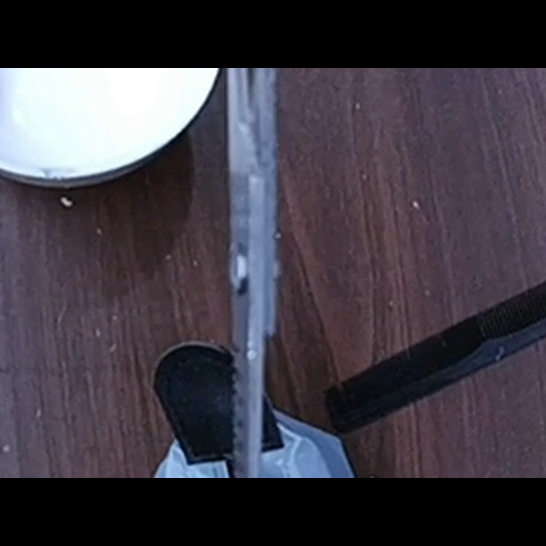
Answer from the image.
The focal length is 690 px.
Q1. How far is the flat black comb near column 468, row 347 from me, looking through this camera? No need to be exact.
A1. 318 mm.

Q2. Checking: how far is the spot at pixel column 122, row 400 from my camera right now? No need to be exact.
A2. 275 mm.

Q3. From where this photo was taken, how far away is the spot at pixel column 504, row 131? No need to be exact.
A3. 346 mm.

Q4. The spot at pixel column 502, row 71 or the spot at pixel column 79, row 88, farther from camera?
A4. The spot at pixel column 502, row 71.

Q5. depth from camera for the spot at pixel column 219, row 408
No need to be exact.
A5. 186 mm.

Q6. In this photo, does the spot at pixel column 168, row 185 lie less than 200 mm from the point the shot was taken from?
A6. No.

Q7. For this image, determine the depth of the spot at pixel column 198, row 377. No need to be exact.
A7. 184 mm.

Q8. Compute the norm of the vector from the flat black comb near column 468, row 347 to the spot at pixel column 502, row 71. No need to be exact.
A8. 155 mm.

